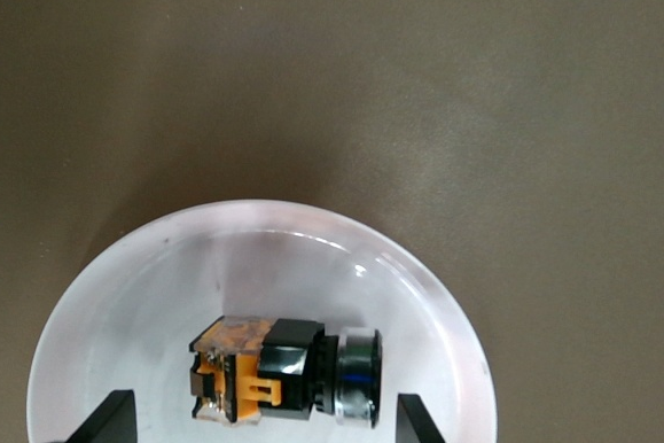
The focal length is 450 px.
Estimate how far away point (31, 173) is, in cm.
18.1
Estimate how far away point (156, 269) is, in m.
0.181
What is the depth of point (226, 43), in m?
0.170
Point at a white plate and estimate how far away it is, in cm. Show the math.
Pixel: (272, 258)
Opposite edges: (34, 358), (484, 358)
Size in pixels = 484 - 34 = 450 px
True size ~ 17.5 cm
Depth = focal length * true size / size in pixels = 450 * 17.5 / 450 = 17.5 cm
